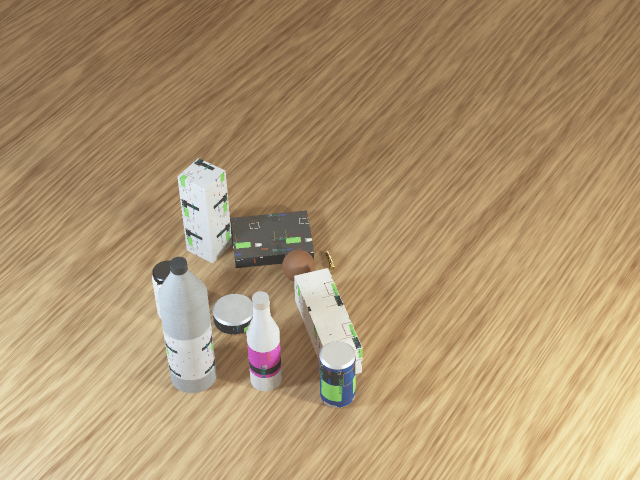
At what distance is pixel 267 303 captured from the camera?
2115mm

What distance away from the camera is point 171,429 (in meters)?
2.199

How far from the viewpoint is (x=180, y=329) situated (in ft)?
6.978

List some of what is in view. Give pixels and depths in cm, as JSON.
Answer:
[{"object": "can", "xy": [337, 374], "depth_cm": 215.5}, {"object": "bottle", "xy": [263, 346], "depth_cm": 216.6}]

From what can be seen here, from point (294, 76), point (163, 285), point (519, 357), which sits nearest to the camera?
point (163, 285)

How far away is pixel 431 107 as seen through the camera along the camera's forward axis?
2.854m

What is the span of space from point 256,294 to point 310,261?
32.0cm

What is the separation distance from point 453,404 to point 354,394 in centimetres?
18.6

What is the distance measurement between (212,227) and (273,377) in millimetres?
369

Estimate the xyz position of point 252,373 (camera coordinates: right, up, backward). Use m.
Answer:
(-0.127, -0.250, -2.239)

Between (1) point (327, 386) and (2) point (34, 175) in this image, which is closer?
(1) point (327, 386)

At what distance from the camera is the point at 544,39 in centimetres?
304.3

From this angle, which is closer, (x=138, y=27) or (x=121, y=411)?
(x=121, y=411)

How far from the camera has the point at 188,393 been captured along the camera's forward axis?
2258mm

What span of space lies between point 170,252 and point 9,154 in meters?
0.512

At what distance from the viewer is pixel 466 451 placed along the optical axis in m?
2.158

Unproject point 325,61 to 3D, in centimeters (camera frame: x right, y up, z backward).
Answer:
(1.4, 44.7, -298.8)

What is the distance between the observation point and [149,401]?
224.5 centimetres
